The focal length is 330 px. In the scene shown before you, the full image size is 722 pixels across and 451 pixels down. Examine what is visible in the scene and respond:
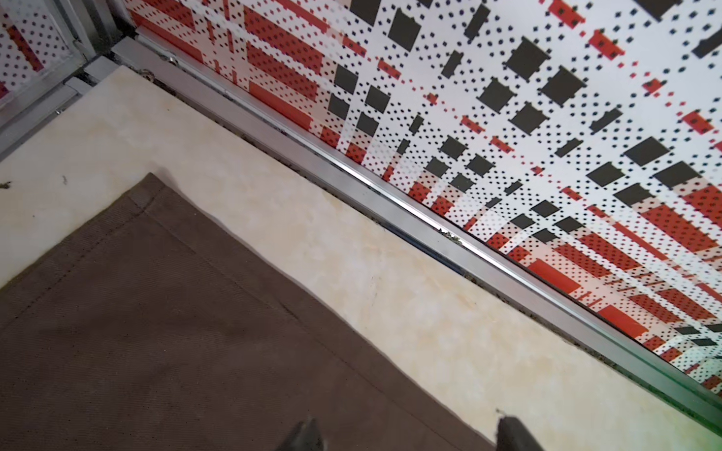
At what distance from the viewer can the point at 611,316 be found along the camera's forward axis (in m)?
0.383

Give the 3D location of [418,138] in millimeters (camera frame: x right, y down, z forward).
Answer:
(57, -77, 318)

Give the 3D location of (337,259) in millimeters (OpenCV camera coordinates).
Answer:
(-19, 30, 306)

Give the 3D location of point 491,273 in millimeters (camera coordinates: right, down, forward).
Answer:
(150, 51, 360)

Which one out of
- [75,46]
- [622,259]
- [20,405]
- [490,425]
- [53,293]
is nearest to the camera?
[20,405]

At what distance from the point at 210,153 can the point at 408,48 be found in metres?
0.187

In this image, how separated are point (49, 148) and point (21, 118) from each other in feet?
0.280

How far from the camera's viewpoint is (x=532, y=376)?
0.310m

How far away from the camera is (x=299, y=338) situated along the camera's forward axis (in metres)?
0.273

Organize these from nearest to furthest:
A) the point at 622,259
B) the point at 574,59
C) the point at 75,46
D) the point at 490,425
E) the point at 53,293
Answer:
the point at 574,59 < the point at 53,293 < the point at 490,425 < the point at 622,259 < the point at 75,46

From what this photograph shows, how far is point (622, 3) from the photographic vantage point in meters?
0.168

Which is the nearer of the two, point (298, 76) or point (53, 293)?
point (53, 293)

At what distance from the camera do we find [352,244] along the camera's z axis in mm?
314

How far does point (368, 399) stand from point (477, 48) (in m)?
0.261

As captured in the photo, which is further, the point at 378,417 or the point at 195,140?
the point at 195,140

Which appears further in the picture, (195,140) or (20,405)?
(195,140)

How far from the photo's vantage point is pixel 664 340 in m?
0.376

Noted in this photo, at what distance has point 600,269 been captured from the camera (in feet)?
1.114

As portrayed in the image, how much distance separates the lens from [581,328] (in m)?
0.366

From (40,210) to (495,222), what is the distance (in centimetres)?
38.6

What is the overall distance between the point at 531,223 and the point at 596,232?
6.2 centimetres

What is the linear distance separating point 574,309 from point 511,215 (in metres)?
0.151

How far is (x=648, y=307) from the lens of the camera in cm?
35.2
